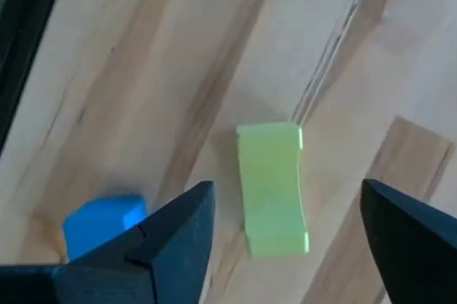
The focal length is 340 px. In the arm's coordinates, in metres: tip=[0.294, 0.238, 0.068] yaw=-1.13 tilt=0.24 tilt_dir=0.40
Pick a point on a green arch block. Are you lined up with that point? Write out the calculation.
Green arch block: at (271, 190)
Spot straight below the gripper: (280, 161)
Gap right in the image ≈ -0.004 m
Gap up in the image ≈ -0.014 m
Image right, in the arm's axes = (cos(yaw), sin(yaw)) = (cos(-1.13), sin(-1.13)) = (0.427, -0.904)
Image up, in the arm's axes = (-sin(yaw), cos(yaw)) = (0.904, 0.427)
Move = gap right × image right + gap up × image up = -0.004 × (0.427, -0.904) + (-0.014) × (0.904, 0.427) = (-0.014, -0.002) m
Target = tip + move = (0.294, 0.238) + (-0.014, -0.002) = (0.280, 0.236) m
Distance to move = √((-0.014)² + (-0.002)²) = 0.014 m
Lined up (within 0.02 m)? 0.014 < 0.02, so yes
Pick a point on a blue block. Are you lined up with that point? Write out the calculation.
Blue block: at (104, 229)
Spot straight below the gripper: (280, 161)
Gap right in the image ≈ -0.081 m
Gap up in the image ≈ -0.029 m
Image right, in the arm's axes = (cos(yaw), sin(yaw)) = (cos(-1.13), sin(-1.13)) = (0.427, -0.904)
Image up, in the arm's axes = (-sin(yaw), cos(yaw)) = (0.904, 0.427)
Move = gap right × image right + gap up × image up = -0.081 × (0.427, -0.904) + (-0.029) × (0.904, 0.427) = (-0.061, 0.061) m
Target = tip + move = (0.294, 0.238) + (-0.061, 0.061) = (0.233, 0.299) m
Distance to move = √((-0.061)² + 0.061²) = 0.086 m
Lined up (within 0.02 m)? 0.086 ≥ 0.02, so no
